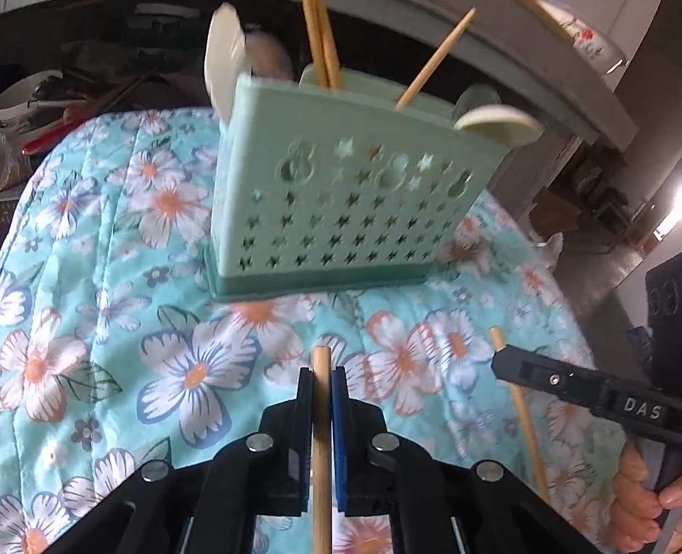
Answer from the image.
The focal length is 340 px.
Q: In the actual world, the green utensil holder located at (337,210) is how far from the wooden chopstick located at (322,506)?
(1) 9.6 centimetres (2) 6.0 centimetres (3) 15.4 centimetres (4) 3.7 centimetres
A: 3
Q: As seen in the photo, which lies farther from the camera: the wooden chopstick located at (322,506) or the green utensil holder located at (337,210)?
(1) the green utensil holder (2) the wooden chopstick
A: 1
Q: Is pixel (101,162) nearer the camera than the floral cloth located at (112,331), or is it the reverse?
(1) pixel (101,162) (2) the floral cloth located at (112,331)
A: 2
Q: I'd like the distance from the camera to pixel (134,433).
(1) 34.9 centimetres (2) 21.8 centimetres (3) 13.6 centimetres (4) 8.5 centimetres
A: 3
Q: Along the viewing direction, how far away is pixel (90,195)?
(1) 12.9 centimetres (2) 21.2 centimetres
A: 2
